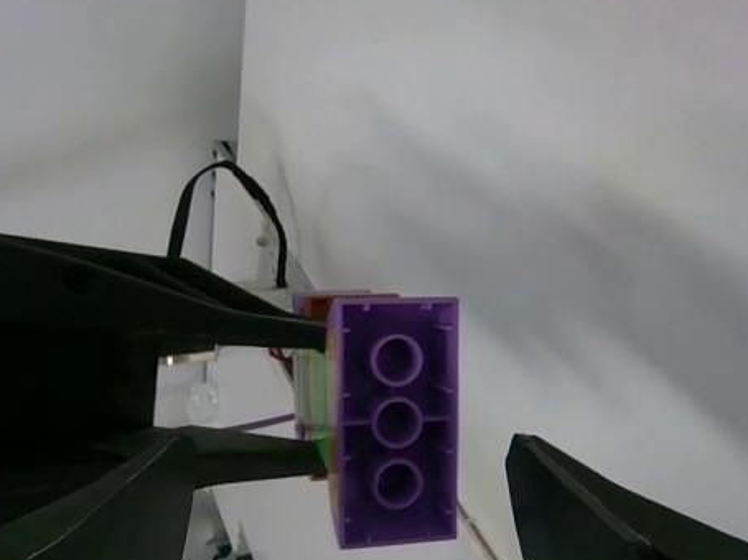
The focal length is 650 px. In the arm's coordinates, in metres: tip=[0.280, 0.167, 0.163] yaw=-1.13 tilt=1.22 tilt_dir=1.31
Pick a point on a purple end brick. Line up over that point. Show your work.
Purple end brick: pixel (394, 422)
Spot straight below the gripper: (453, 432)
Gap right in the image ≈ -0.009 m
Gap up in the image ≈ 0.002 m
Image right, in the arm's axes = (cos(yaw), sin(yaw)) = (cos(-1.13), sin(-1.13)) = (0.427, -0.904)
Image up, in the arm's axes = (-sin(yaw), cos(yaw)) = (0.904, 0.427)
Move = gap right · image right + gap up · image up = -0.009 · (0.427, -0.904) + 0.002 · (0.904, 0.427) = (-0.002, 0.009) m
Goal = tip + move = (0.280, 0.167) + (-0.002, 0.009) = (0.278, 0.176) m
Length of the move = √((-0.002)² + 0.009²) = 0.009 m
Already lined up (within 0.02 m)? 0.009 < 0.02, so yes
